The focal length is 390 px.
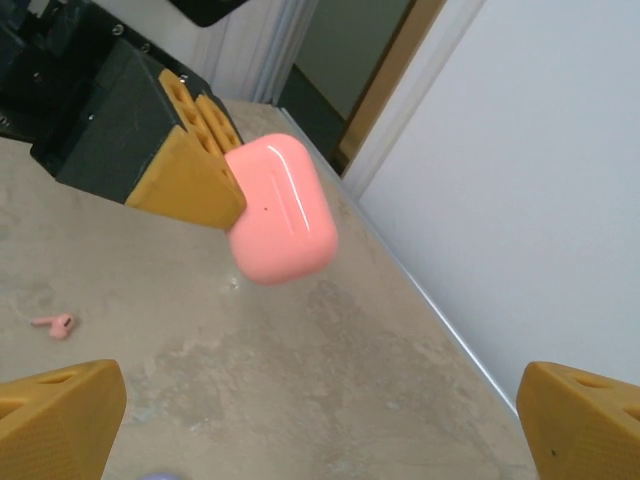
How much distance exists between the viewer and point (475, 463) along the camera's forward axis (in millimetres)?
430

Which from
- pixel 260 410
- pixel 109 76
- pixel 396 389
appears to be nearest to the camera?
pixel 109 76

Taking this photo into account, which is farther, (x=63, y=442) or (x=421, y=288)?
(x=421, y=288)

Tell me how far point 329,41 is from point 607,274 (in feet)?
9.807

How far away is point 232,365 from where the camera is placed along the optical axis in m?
0.393

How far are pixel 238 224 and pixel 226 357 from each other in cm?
27.6

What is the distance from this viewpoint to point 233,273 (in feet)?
1.563

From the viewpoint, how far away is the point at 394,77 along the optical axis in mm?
710

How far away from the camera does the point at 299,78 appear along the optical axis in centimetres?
339.6

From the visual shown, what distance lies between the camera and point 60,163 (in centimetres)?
15.6

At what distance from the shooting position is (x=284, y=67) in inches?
32.88

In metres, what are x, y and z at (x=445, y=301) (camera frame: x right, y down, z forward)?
(0.220, 0.110, 0.676)

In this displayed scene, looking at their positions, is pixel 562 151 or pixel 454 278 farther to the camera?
pixel 454 278

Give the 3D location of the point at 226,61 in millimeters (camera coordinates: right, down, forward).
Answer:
(-183, -354, 787)

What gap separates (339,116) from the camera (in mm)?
3121

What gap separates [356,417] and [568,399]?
1.207ft

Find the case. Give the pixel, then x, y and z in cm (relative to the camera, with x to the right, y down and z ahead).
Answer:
(281, 212), at (-1.4, -1.0, 15.4)

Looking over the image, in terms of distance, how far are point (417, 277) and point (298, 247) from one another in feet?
1.962
